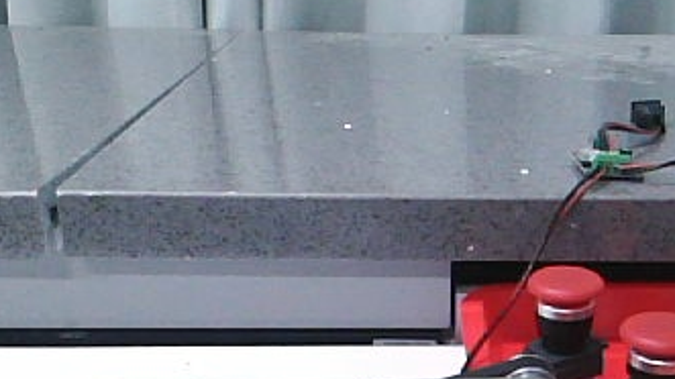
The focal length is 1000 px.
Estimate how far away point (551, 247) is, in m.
0.57
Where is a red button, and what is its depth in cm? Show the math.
Location: (557, 286)
Edge pixels: (527, 286), (604, 286)
Size in the image = 604 − 527 = 77 px
Physical size ≈ 3.7 cm
Depth = focal length × physical size ÷ size in the image = 1000 × 3.7 ÷ 77 = 48.1 cm
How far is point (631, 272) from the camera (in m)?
0.59
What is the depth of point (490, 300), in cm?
58.6
